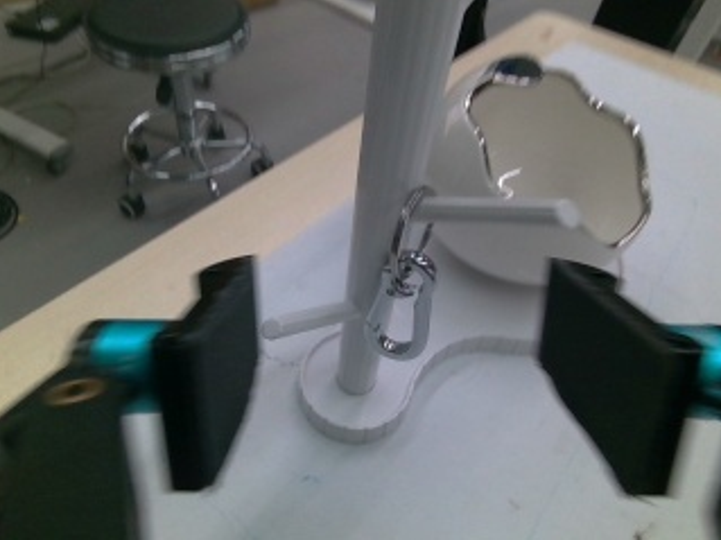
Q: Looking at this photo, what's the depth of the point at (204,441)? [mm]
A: 75
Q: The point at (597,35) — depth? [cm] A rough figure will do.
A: 65
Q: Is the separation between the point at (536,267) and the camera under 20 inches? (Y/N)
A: Y
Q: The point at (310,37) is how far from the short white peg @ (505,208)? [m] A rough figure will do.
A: 1.96
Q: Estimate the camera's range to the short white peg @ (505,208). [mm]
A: 126
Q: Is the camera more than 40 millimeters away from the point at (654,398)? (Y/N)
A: Y
